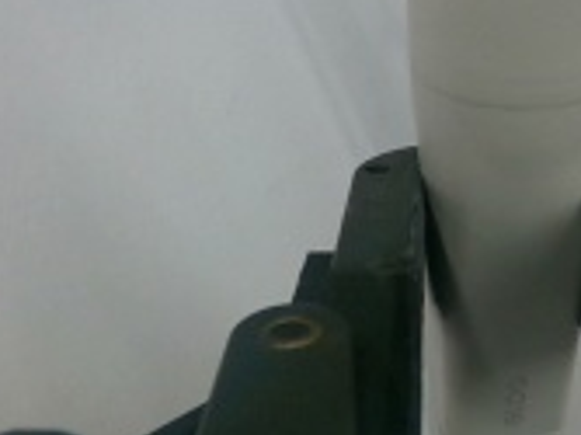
Operator: Could you check which is nearer to the camera, the spot at [433, 144] or the spot at [213, 133]?
Robot: the spot at [433, 144]
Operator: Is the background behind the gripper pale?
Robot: Yes, the background is a pale grey or white surface.
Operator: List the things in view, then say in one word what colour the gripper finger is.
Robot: Black
Operator: The white plastic tube @ [520, 133] or the spot at [262, 116], farther from camera?
Robot: the spot at [262, 116]
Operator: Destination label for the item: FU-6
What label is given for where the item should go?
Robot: The item should go to the place labelled FU-6.
Operator: What's the distance from my viewpoint to the spot at [71, 248]?
Robot: 0.209 meters
Operator: Guess how far the spot at [547, 332] is from the lens.
Robot: 0.098 meters
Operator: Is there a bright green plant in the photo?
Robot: No, there isn't.
